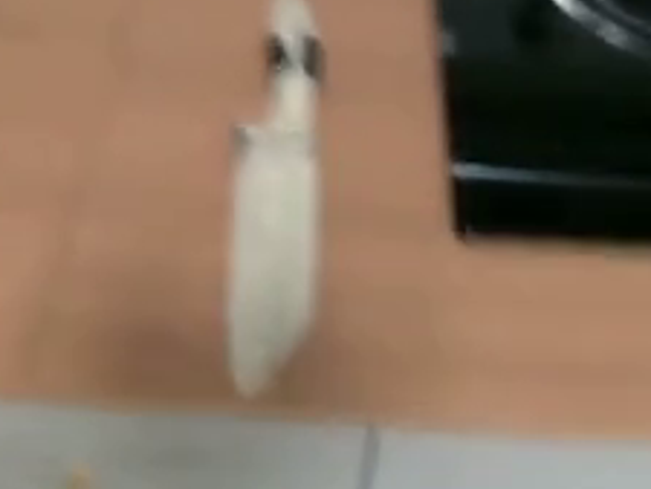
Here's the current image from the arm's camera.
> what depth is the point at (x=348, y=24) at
0.57 metres
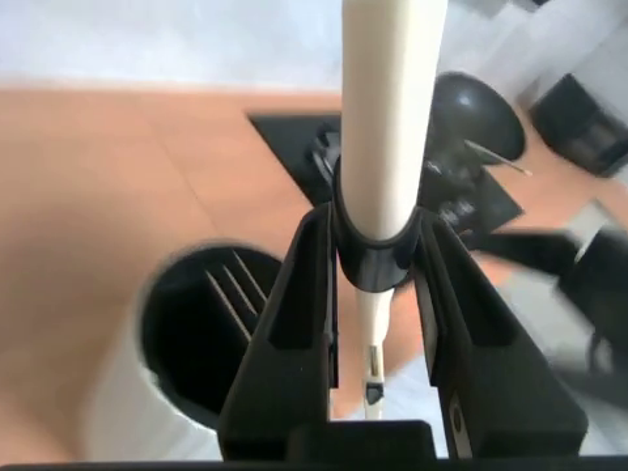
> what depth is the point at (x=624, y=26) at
1.54 metres
